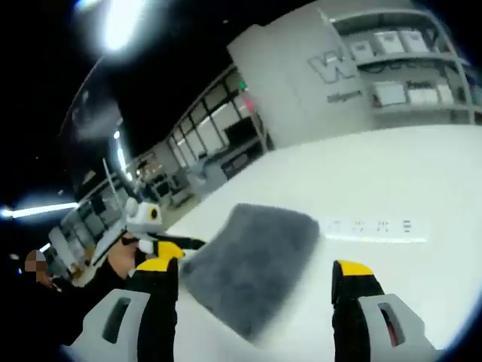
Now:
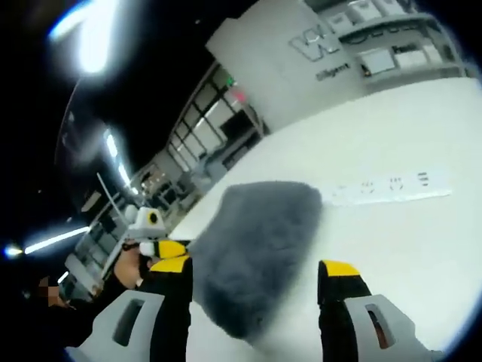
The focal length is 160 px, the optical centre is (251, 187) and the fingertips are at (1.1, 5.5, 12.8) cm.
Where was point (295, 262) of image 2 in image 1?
[293, 284]
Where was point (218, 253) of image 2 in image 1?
[223, 265]
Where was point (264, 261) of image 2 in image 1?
[265, 278]
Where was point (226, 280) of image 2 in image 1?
[232, 290]
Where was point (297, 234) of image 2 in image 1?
[296, 259]
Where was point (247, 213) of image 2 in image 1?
[252, 232]
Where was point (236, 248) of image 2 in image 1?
[240, 262]
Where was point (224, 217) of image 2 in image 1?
[230, 232]
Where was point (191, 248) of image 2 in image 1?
[196, 255]
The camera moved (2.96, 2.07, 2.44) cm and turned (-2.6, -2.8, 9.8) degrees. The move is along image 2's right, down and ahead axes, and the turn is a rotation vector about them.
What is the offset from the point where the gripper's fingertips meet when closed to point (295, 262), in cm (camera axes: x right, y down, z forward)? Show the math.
In image 1: (293, 284)
Lens distortion: too large to triangulate
Estimated depth ≈ 13.7 cm
Right of the camera ≈ 4.2 cm
Down from the camera ≈ 7.2 cm
Offset = (right, down, depth) - fingertips = (4.2, 7.2, 13.7) - (1.1, 5.5, 12.8) = (3.1, 1.7, 0.9) cm
Between the fingers? maybe
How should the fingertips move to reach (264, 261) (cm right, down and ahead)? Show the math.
In image 1: (265, 278)
Lens distortion: too large to triangulate
Estimated depth ≈ 13.9 cm
Right of the camera ≈ 1.1 cm
Down from the camera ≈ 6.9 cm
Offset = (right, down, depth) - fingertips = (1.1, 6.9, 13.9) - (1.1, 5.5, 12.8) = (0.0, 1.4, 1.1) cm
Between the fingers? maybe
